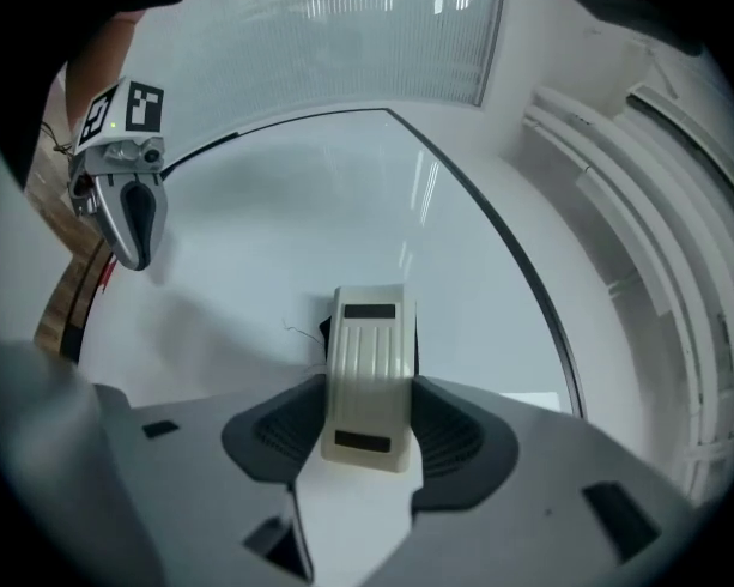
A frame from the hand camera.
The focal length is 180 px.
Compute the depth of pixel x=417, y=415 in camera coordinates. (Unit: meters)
0.084 m
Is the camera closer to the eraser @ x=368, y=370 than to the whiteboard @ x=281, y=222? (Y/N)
Y
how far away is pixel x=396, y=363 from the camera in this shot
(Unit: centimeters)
9.6 cm
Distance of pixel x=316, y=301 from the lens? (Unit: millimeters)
159 mm
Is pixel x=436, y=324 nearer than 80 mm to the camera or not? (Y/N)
N
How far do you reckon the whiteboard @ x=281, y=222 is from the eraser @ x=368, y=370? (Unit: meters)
0.203 m
